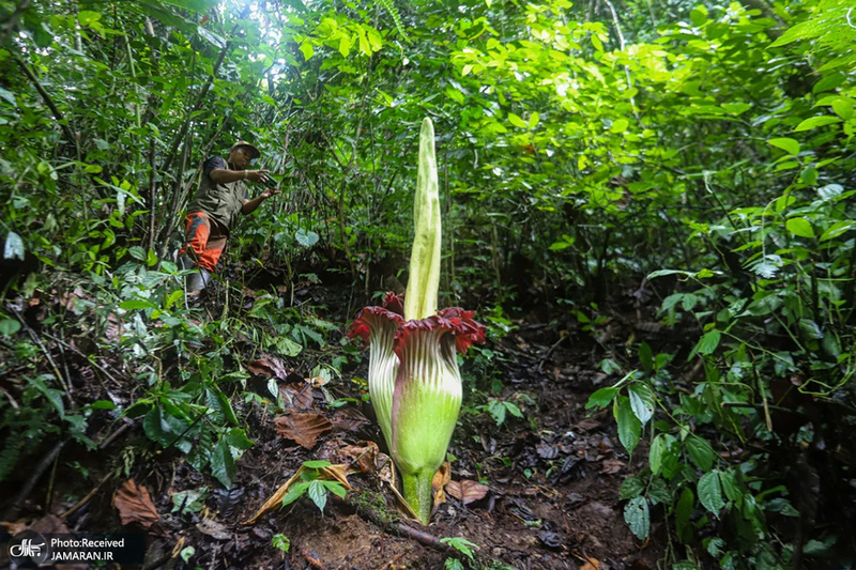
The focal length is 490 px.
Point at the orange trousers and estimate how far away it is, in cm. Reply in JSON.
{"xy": [204, 240], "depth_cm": 397.9}
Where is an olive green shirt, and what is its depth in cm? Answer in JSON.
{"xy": [219, 196], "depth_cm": 446.2}
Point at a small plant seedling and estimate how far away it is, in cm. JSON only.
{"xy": [314, 486], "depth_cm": 185.8}
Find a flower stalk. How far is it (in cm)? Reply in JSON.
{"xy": [417, 350], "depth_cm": 218.3}
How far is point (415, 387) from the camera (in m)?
2.147
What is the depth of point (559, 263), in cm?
474.9
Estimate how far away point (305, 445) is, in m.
2.261
